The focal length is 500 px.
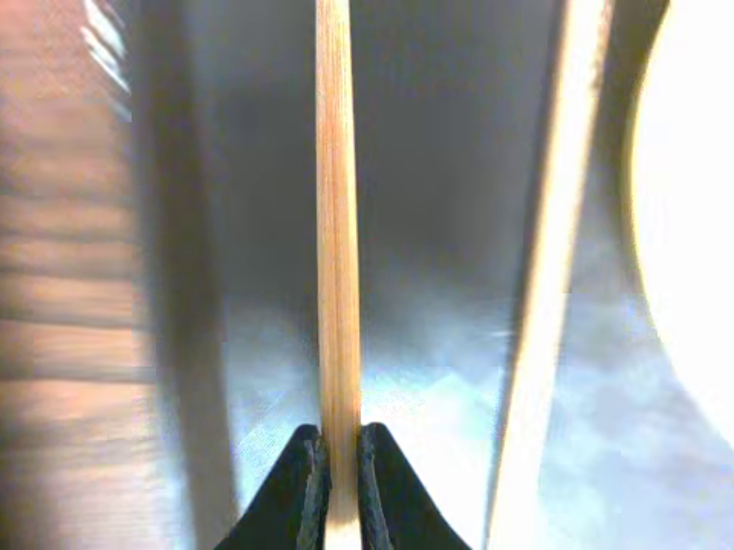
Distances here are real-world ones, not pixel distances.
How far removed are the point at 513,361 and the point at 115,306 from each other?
3.88 inches

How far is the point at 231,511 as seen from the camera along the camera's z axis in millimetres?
125

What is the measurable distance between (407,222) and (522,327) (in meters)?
0.038

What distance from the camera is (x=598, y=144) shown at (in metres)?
0.117

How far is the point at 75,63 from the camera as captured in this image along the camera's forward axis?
4.40 inches

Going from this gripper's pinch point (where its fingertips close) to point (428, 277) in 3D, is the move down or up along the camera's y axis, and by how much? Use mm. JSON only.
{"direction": "up", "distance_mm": 33}

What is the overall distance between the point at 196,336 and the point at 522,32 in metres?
0.104

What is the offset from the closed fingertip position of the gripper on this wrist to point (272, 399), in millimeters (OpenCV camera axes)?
(-16, -3, 27)

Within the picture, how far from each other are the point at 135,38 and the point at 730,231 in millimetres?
146

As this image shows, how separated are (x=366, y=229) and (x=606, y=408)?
7.4cm

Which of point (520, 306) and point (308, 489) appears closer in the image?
point (308, 489)

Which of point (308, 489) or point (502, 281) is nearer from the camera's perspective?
point (308, 489)

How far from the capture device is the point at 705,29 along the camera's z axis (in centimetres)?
11.1

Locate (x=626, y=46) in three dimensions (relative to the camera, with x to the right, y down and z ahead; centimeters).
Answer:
(5.8, -5.1, 11.5)

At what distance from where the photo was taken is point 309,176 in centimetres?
11.6

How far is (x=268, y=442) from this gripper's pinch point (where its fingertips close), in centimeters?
3.4

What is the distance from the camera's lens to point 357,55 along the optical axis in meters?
0.113

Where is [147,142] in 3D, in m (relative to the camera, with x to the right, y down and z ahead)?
(-0.052, -0.031, 0.114)

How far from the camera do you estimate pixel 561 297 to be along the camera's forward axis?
0.122 metres

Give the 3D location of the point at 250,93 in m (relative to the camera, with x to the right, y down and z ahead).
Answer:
(-0.027, -0.042, 0.113)

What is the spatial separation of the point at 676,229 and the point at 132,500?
0.493 ft

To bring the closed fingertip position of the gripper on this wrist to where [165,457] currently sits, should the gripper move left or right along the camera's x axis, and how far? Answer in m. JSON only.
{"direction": "left", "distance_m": 0.043}

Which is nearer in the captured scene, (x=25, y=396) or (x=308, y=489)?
(x=308, y=489)

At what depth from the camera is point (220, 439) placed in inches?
4.82

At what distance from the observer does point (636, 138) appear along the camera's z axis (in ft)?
0.382
